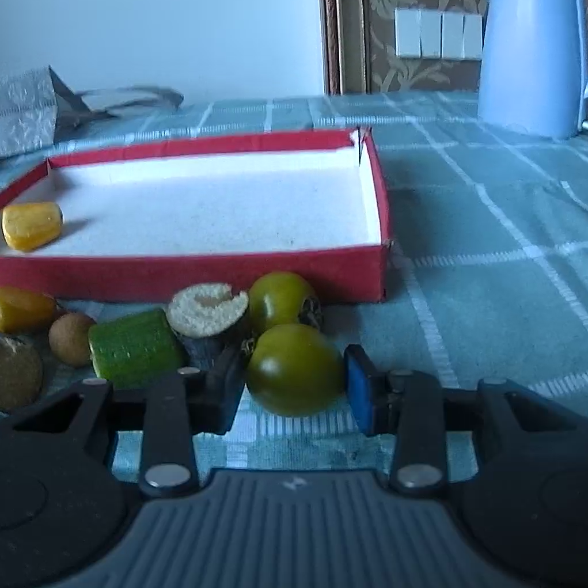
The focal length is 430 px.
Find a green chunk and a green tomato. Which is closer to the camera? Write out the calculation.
Green chunk: at (137, 348), depth ≈ 16.1 cm
Green tomato: at (294, 365), depth ≈ 12.3 cm
Compare the depths: 12.3 < 16.1
Closer to the camera: green tomato
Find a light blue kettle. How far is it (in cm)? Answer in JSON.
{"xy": [534, 87], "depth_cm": 44.6}
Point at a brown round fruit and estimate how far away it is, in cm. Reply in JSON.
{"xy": [70, 348], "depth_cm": 17.9}
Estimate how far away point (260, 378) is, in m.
0.125
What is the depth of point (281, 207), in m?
0.314
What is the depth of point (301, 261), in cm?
20.5
